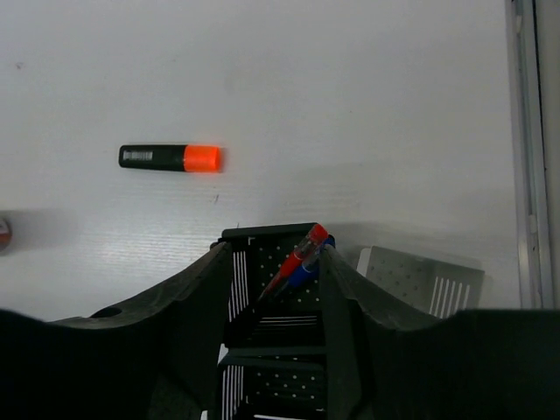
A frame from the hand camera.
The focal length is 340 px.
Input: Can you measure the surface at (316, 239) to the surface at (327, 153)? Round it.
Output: 0.14 meters
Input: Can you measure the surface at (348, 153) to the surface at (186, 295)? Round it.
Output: 0.28 meters
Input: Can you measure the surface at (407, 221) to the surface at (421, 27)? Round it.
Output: 0.20 meters
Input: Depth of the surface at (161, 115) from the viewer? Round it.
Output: 0.36 meters
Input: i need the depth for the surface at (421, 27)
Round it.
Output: 0.34 meters
